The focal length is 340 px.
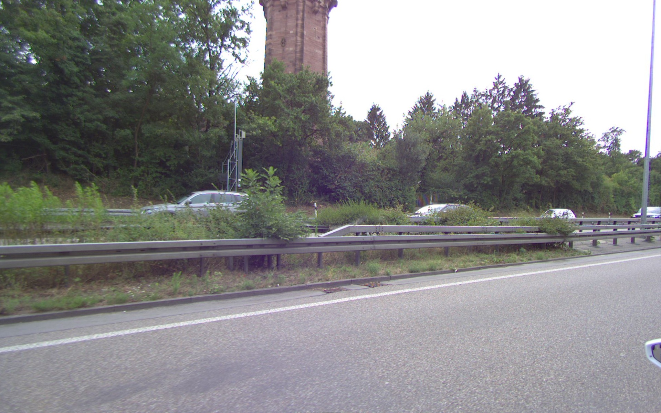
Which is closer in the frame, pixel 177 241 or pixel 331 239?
pixel 177 241

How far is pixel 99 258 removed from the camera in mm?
5130

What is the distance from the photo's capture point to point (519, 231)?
1077 cm

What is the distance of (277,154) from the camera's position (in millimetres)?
25342

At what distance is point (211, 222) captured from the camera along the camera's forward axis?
6891 mm

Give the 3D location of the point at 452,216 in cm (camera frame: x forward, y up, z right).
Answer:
(1125, -26, 397)

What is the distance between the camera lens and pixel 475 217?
1078 cm

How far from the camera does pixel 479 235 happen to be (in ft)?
31.9

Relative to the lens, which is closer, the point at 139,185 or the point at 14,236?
the point at 14,236

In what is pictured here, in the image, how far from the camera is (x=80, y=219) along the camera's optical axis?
6.46 m

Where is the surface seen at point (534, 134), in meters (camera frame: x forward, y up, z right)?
(43.67, 9.24, 25.92)

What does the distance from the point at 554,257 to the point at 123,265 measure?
11.7 meters

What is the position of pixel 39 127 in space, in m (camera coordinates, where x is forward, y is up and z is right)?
(18.76, 4.32, -16.26)

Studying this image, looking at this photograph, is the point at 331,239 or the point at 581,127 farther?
the point at 581,127

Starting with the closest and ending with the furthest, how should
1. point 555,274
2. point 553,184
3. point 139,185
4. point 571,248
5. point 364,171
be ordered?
point 555,274
point 571,248
point 139,185
point 364,171
point 553,184

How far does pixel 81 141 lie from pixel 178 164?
5.44 m

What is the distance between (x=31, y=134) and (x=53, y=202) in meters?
18.4

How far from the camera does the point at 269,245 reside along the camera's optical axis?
6588 mm

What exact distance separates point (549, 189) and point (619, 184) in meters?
25.4

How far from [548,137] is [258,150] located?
3647 centimetres

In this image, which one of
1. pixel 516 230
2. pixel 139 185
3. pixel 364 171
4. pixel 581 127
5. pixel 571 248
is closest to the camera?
pixel 516 230

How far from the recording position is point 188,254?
19.0 ft

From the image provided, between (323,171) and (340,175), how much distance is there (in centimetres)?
160
